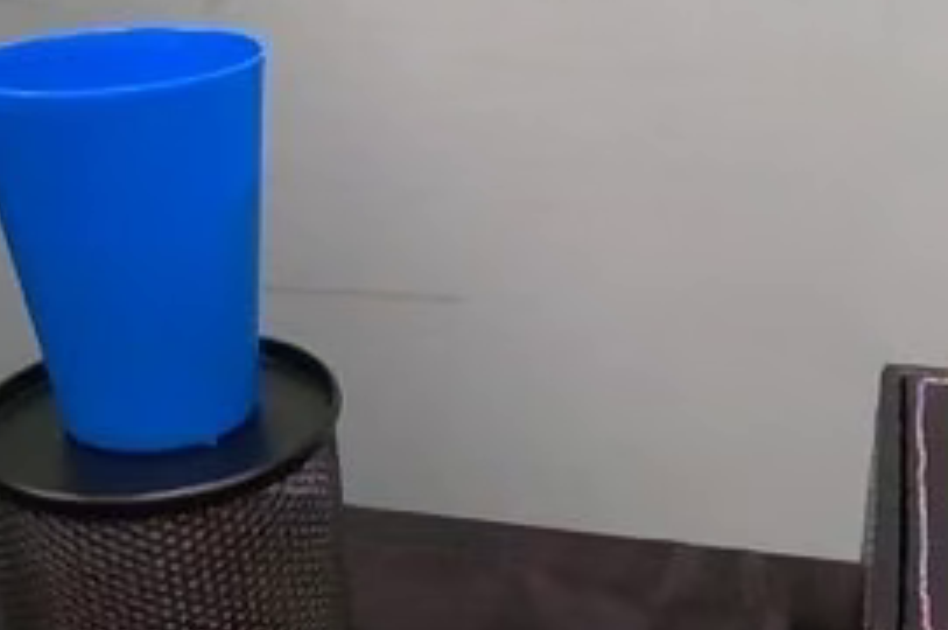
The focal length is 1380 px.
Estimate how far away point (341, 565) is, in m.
0.33
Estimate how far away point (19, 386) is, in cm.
32.3
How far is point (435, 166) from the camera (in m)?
0.73
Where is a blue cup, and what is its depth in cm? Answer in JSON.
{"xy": [117, 134], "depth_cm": 26.1}
